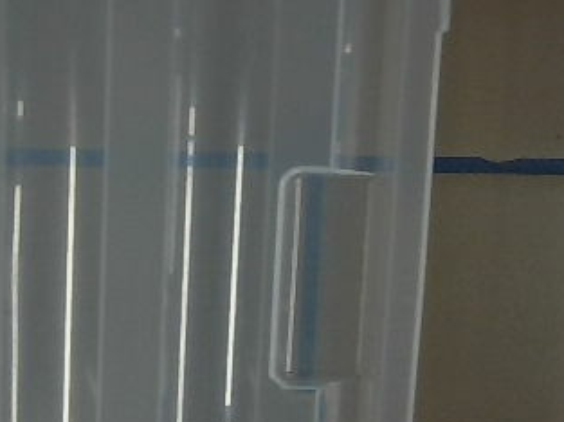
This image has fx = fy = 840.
Along the camera's viewing axis, the spot at pixel x=487, y=421 is 55.1 centimeters out.
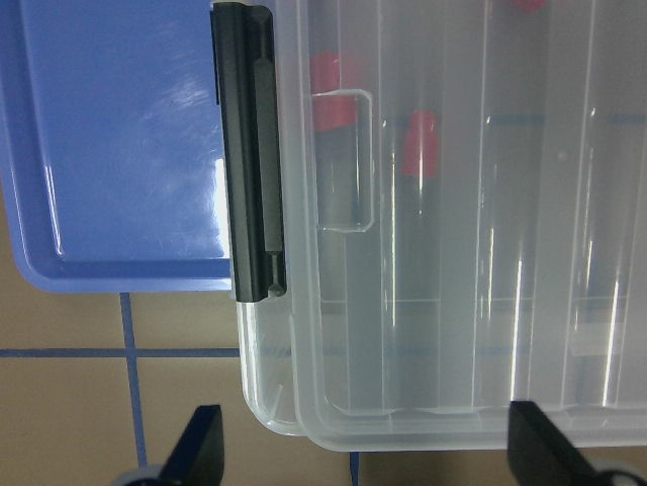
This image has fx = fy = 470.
Along the camera's viewing axis, the spot at pixel x=75, y=239 is 47.0 centimeters out.
